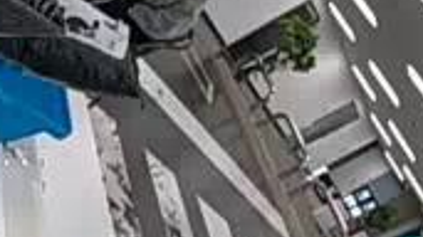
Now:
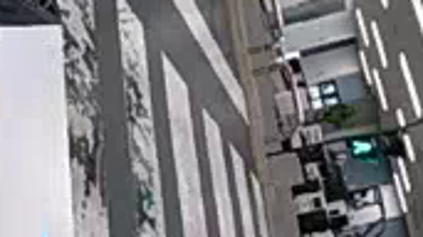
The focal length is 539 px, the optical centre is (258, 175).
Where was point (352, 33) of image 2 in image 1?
[372, 137]
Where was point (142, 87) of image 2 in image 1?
[184, 233]
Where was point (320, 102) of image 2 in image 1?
[358, 209]
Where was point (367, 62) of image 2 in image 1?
[394, 161]
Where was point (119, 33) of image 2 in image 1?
[154, 186]
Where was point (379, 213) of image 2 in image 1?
out of view
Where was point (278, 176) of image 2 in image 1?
out of view
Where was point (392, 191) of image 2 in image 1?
out of view
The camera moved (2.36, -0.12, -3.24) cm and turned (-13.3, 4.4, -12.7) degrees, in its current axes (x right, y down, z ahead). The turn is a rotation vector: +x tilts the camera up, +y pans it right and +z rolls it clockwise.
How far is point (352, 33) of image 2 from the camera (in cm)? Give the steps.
In image 1: (372, 137)
Lens distortion: small
With the camera's turn undone = (372, 137) rotated by (13.3, -4.4, 12.7) degrees = (353, 32)
Parallax in x = 353 - 352 = 1 px, too small to triangulate
Depth ≈ 760.6 cm
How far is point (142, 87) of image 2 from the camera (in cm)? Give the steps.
In image 1: (184, 233)
Lens distortion: small
With the camera's turn undone = (184, 233) rotated by (13.3, -4.4, 12.7) degrees = (144, 85)
Parallax in x = 144 - 142 = 2 px, too small to triangulate
Depth ≈ 338.7 cm
